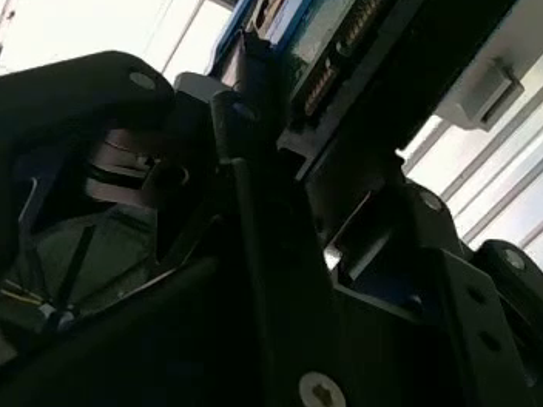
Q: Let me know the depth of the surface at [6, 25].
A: The surface at [6, 25] is at a depth of 0.37 m.
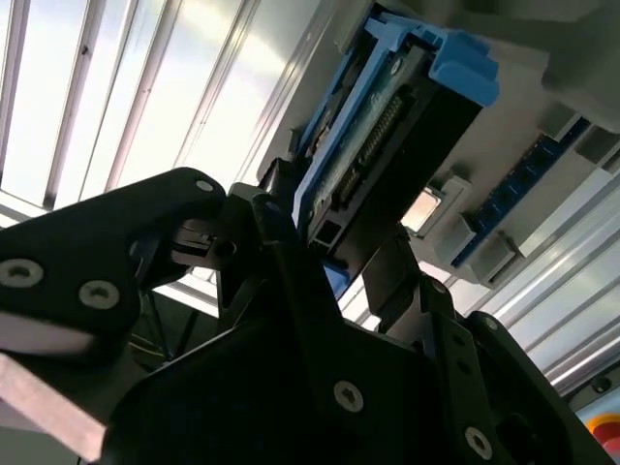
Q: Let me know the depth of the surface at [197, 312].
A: The surface at [197, 312] is at a depth of 1.36 m.
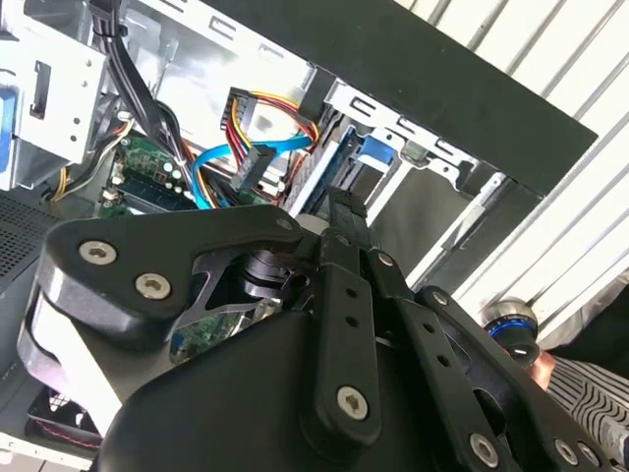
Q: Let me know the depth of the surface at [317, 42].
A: The surface at [317, 42] is at a depth of 0.16 m.
